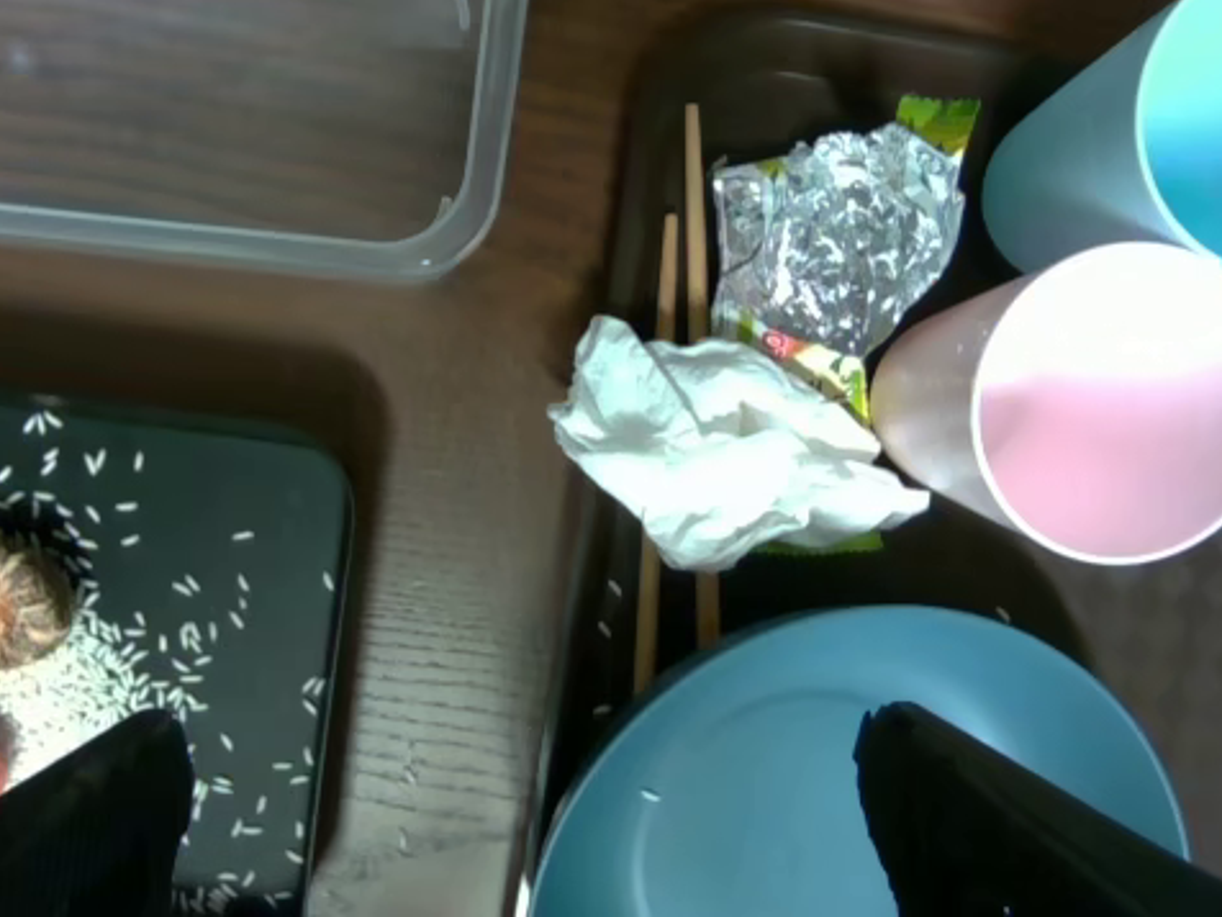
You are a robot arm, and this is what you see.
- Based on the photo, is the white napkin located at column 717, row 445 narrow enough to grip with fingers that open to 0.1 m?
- Yes
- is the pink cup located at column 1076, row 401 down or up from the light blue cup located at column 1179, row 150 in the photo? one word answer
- Down
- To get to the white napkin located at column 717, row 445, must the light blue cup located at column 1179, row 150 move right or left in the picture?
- Left
